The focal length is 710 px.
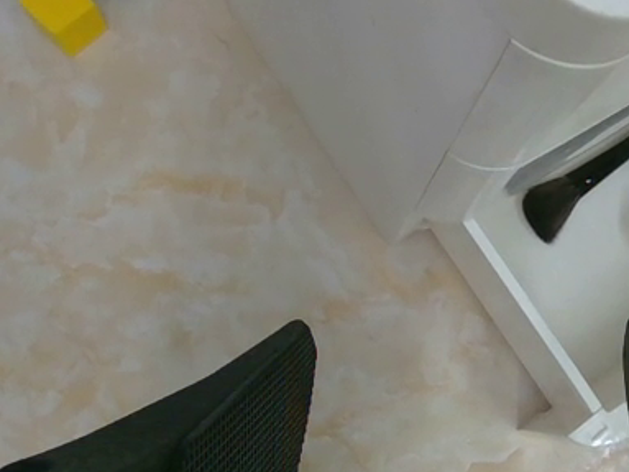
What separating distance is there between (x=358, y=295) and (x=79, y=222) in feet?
0.461

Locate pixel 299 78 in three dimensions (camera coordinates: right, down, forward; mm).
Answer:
(-5, -76, 354)

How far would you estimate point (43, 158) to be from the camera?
1.264 feet

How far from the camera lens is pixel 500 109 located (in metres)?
0.183

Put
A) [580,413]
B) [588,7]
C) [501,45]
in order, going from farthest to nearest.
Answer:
[580,413], [501,45], [588,7]

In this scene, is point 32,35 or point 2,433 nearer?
point 2,433

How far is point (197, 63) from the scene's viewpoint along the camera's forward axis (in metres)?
0.397

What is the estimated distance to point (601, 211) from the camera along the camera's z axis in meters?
0.371

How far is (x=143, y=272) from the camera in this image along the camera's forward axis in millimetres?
373

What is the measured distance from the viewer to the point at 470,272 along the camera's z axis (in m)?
0.346

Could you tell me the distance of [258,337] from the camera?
0.366 metres

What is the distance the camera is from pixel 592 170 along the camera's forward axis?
36.9cm

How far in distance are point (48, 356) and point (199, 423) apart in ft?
0.959

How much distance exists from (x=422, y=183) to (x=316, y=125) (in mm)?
119

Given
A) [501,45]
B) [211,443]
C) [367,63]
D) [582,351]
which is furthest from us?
[582,351]

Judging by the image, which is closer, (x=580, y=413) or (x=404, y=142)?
(x=404, y=142)

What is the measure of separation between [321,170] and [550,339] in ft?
0.512

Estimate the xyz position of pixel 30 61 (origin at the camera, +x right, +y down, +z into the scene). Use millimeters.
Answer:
(-139, -88, 396)

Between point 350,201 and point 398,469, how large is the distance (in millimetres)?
140

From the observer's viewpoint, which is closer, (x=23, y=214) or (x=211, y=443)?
(x=211, y=443)

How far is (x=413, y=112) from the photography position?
0.769 ft

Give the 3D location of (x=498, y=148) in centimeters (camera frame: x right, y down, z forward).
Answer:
(5.6, -2.7, 21.1)

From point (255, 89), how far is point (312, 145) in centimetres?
4.3
